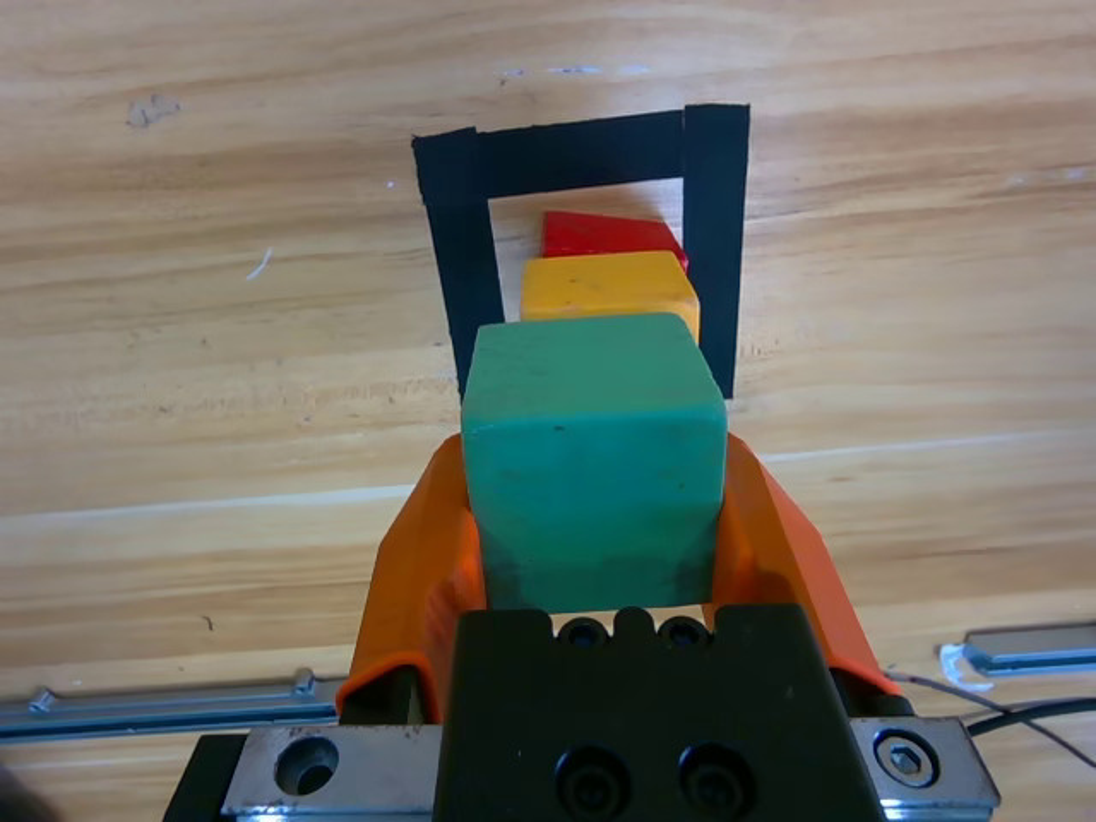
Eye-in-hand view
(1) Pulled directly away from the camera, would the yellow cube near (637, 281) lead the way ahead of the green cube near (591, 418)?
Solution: yes
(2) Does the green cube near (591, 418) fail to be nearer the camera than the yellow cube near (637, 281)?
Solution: no
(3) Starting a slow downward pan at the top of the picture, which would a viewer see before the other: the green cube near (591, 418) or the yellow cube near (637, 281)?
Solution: the yellow cube
